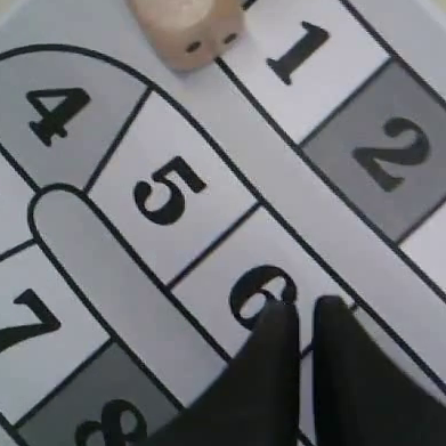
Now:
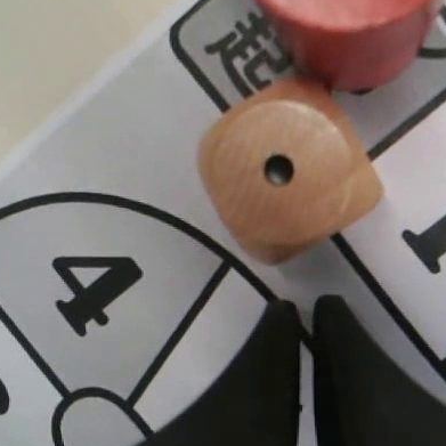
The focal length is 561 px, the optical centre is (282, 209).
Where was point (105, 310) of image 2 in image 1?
[65, 127]
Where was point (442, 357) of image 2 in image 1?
[298, 143]
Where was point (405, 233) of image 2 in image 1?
[268, 60]
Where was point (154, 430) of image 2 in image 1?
[102, 209]
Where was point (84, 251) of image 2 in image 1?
[48, 85]
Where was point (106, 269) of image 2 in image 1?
[64, 98]
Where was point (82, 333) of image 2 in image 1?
[49, 144]
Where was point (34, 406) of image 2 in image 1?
[14, 201]
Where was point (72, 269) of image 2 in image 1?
[40, 99]
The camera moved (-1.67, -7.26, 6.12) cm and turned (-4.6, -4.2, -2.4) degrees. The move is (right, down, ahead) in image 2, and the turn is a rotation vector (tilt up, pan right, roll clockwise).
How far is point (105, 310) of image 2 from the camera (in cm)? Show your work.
Same point in image 1: (65, 127)
Lens distortion: small
Without the rotation = (65, 127) rotated by (4.6, 4.2, 2.4) degrees = (113, 75)
Disparity in y = 75 - 310 = -235 px
Pixels from centre = 75 - 209 = -134 px
Depth = (focal length · move down - pixels from centre · move ahead) / disparity = (561 · (-7.26) - (-134) · 6.12) / (-235) = (-4072.86 - (-820.08)) / (-235) = -3252.78 / (-235) = 13.8 cm
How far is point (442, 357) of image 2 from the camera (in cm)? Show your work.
Same point in image 1: (298, 143)
Lens distortion: small
Without the rotation = (298, 143) rotated by (4.6, 4.2, 2.4) degrees = (344, 98)
Disparity in y = 98 - 357 = -259 px
Pixels from centre = 98 - 209 = -111 px
Depth = (focal length · move down - pixels from centre · move ahead) / disparity = (561 · (-7.26) - (-111) · 6.12) / (-259) = (-4072.86 - (-679.32)) / (-259) = -3393.54 / (-259) = 13.1 cm
